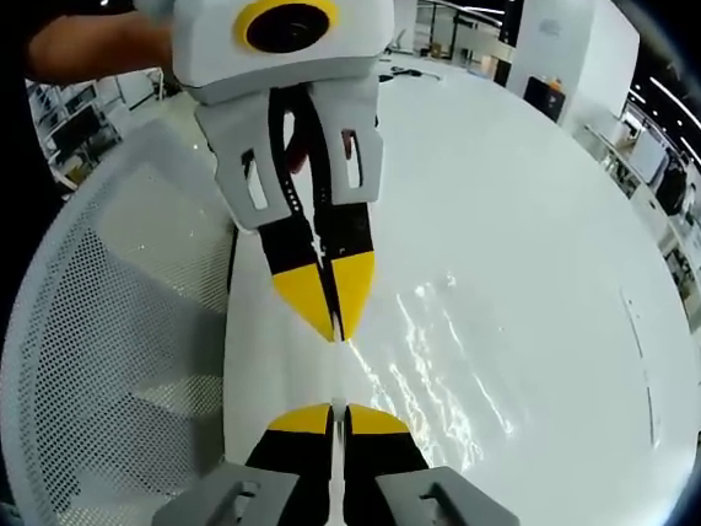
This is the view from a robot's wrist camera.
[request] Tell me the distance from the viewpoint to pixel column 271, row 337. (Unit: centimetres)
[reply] Close to 20.9 cm.
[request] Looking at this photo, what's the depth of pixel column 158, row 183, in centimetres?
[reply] The depth is 20.7 cm.
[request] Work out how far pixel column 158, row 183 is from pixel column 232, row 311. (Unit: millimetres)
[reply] The distance is about 158 mm.
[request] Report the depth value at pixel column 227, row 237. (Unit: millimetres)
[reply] Pixel column 227, row 237 sits about 278 mm away.
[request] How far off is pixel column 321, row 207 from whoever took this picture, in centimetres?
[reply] Somewhere near 12.5 cm.
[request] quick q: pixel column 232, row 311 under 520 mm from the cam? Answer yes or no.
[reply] yes
